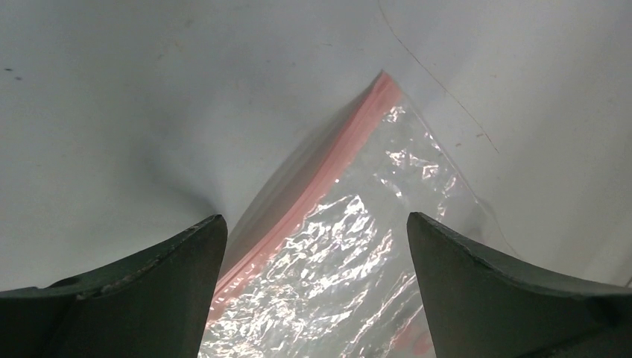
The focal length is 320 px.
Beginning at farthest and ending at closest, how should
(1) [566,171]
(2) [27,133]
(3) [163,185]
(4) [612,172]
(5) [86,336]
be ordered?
(4) [612,172]
(1) [566,171]
(3) [163,185]
(2) [27,133]
(5) [86,336]

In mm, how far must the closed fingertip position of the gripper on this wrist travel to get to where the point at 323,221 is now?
27

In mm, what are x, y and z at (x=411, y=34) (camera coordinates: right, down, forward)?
(46, -72, 159)

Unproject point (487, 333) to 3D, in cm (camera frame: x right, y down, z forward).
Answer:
(4.2, 3.8, 7.9)

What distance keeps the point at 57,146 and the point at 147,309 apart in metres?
0.072

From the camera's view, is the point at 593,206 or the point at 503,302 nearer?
the point at 503,302

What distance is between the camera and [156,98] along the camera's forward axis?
0.120 meters

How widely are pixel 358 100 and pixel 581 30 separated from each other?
183mm

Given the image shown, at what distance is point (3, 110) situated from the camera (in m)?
0.102

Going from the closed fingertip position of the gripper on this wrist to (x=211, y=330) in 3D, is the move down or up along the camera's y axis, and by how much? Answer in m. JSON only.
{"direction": "down", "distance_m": 0.060}

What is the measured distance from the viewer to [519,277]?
3.03 inches

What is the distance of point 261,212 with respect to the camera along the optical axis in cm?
15.7

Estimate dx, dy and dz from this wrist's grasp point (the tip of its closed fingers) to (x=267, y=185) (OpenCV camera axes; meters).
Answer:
(-0.023, -0.016, 0.004)

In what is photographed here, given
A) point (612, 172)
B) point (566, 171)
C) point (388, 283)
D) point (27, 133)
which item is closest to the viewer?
point (27, 133)

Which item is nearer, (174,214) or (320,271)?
(174,214)

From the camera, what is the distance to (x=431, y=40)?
0.166 m

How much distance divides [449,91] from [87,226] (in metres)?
0.189

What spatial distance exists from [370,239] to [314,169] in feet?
0.211

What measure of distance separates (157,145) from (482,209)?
22.2 centimetres

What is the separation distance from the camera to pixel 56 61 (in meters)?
0.104

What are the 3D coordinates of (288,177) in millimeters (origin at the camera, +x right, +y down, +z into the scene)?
(-15, -1, 156)

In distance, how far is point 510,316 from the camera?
69 mm

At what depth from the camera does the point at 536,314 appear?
61 millimetres

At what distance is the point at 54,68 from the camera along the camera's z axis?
10.4 cm

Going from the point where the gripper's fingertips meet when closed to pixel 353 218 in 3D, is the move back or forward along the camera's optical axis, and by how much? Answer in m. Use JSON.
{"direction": "forward", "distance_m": 0.035}

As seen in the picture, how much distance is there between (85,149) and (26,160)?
1.7cm

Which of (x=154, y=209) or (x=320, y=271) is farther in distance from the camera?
(x=320, y=271)
